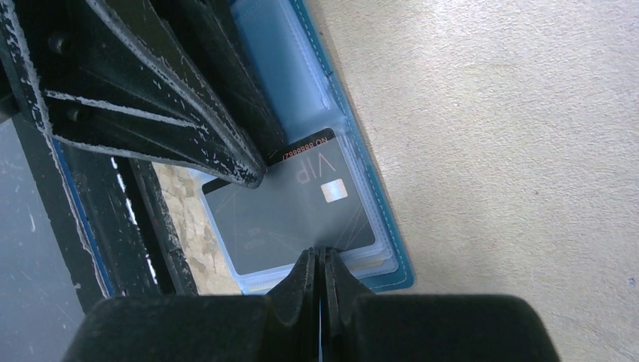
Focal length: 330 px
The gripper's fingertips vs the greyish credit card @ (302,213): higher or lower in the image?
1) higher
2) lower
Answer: 2
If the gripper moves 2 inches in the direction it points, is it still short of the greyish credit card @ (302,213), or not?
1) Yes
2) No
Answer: 2
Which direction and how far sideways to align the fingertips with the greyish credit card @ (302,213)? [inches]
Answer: left by 0.3 inches
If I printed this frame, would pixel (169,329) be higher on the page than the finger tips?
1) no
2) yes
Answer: 1
